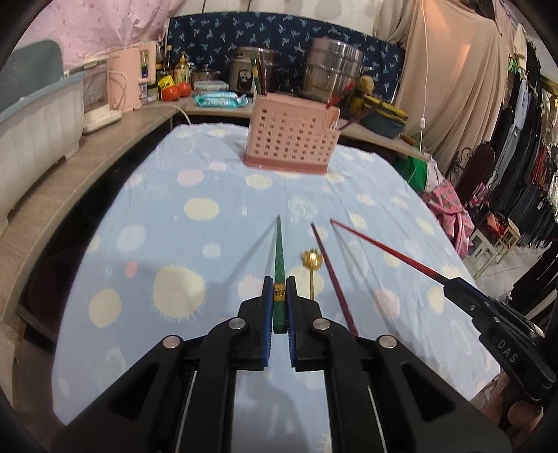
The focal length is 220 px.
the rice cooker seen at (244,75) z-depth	79cm
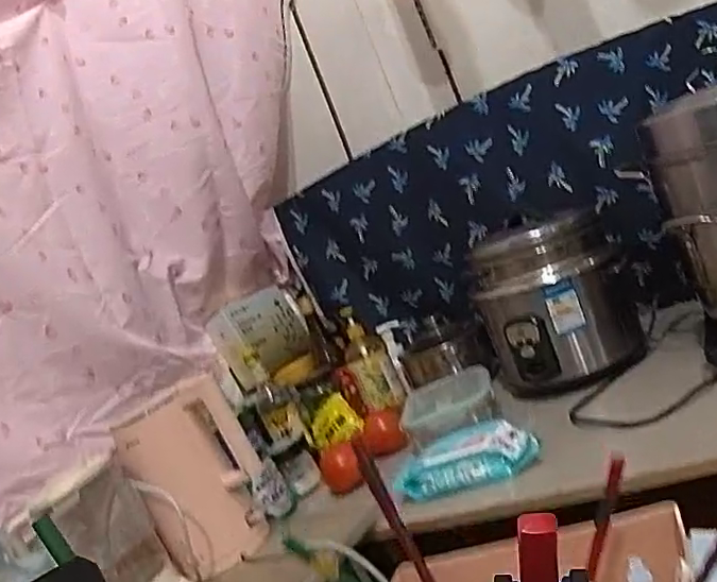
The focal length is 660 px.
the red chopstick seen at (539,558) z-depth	10cm
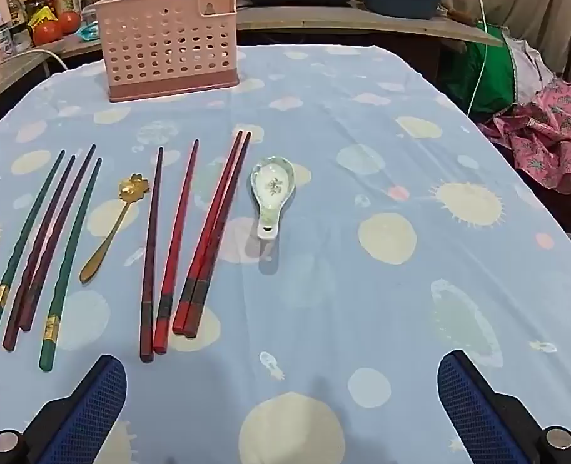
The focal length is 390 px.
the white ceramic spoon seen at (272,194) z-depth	32cm
